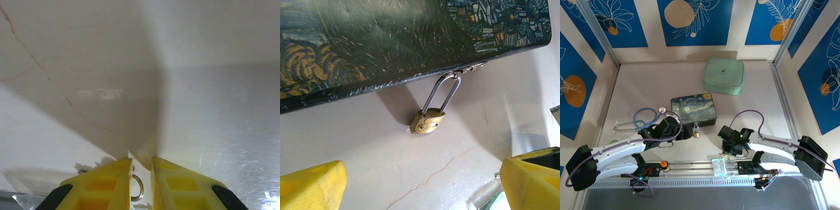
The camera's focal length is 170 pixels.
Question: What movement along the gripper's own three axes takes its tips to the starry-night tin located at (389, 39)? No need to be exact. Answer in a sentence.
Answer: Expressed in the hand's own frame, the displacement to the starry-night tin located at (389, 39) is 0.01 meters left, 0.07 meters up and 0.01 meters forward.

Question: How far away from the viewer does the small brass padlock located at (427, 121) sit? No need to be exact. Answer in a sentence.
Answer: The small brass padlock located at (427, 121) has a depth from the camera of 0.16 meters.

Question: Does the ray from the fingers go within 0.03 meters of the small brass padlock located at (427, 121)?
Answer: yes

